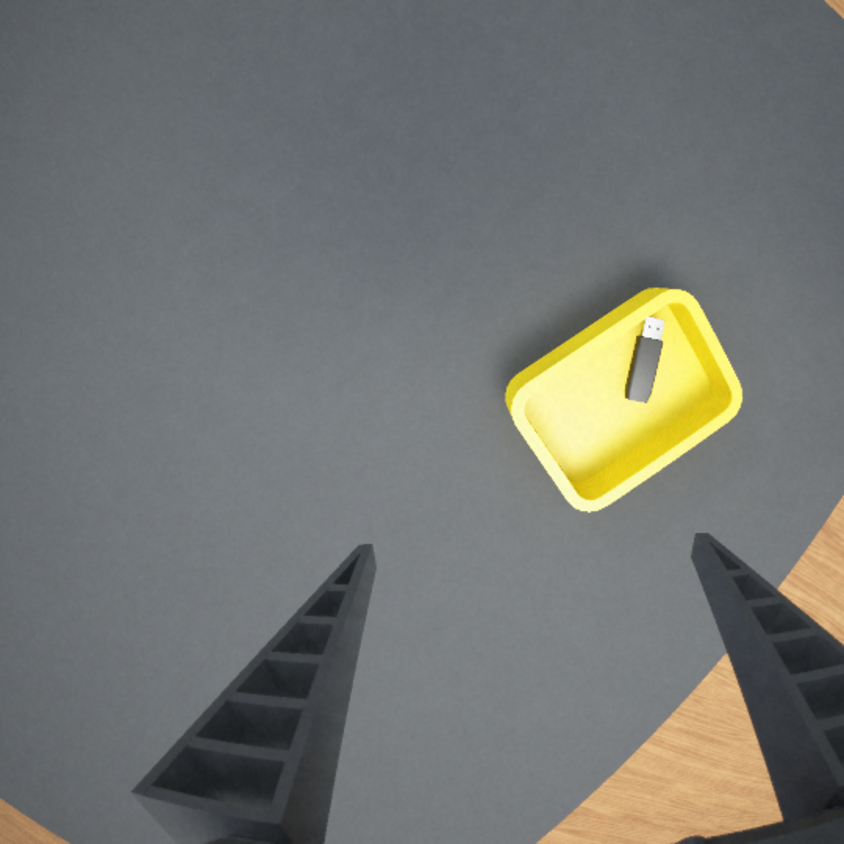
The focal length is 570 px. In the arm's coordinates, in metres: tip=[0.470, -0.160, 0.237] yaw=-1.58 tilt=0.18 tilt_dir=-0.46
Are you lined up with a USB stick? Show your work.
USB stick: pixel (644, 361)
Spot straight below the gripper: (489, 407)
Offset right in the picture ≈ 0.090 m
Offset up in the picture ≈ 0.027 m
Picture right, in the arm's axes = (cos(yaw), sin(yaw)) = (cos(-1.58), sin(-1.58)) = (-0.009, -1.000)
Picture up, in the arm's axes = (-sin(yaw), cos(yaw)) = (1.000, -0.009)
Move = offset right × picture right + offset up × picture up = 0.090 × (-0.009, -1.000) + 0.027 × (1.000, -0.009) = (0.026, -0.090) m
New position = tip + move = (0.470, -0.160) + (0.026, -0.090) = (0.496, -0.250) m
Length of the move = √(0.026² + (-0.090)²) = 0.094 m
Lined up (within 0.02 m)? 0.094 ≥ 0.02, so no
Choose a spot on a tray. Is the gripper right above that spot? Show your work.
Tray: pixel (600, 411)
Spot straight below the gripper: (489, 407)
Offset right in the picture ≈ 0.066 m
Offset up in the picture ≈ -0.004 m
Picture right, in the arm's axes = (cos(yaw), sin(yaw)) = (cos(-1.58), sin(-1.58)) = (-0.009, -1.000)
Picture up, in the arm's axes = (-sin(yaw), cos(yaw)) = (1.000, -0.009)
Move = offset right × picture right + offset up × picture up = 0.066 × (-0.009, -1.000) + (-0.004) × (1.000, -0.009) = (-0.005, -0.066) m
New position = tip + move = (0.470, -0.160) + (-0.005, -0.066) = (0.465, -0.226) m
Length of the move = √((-0.005)² + (-0.066)²) = 0.066 m
Lined up (within 0.02 m)? 0.066 ≥ 0.02, so no
